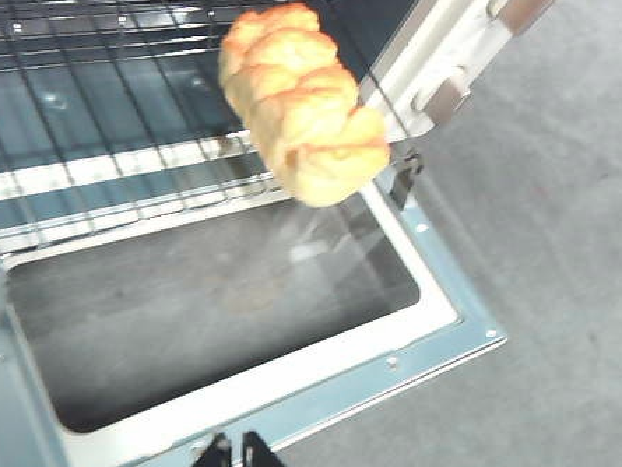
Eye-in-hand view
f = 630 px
From the camera's viewpoint, the closer of the oven and the bread at column 285, row 81 is the bread.
The true width of the bread at column 285, row 81 is 5.4 centimeters.
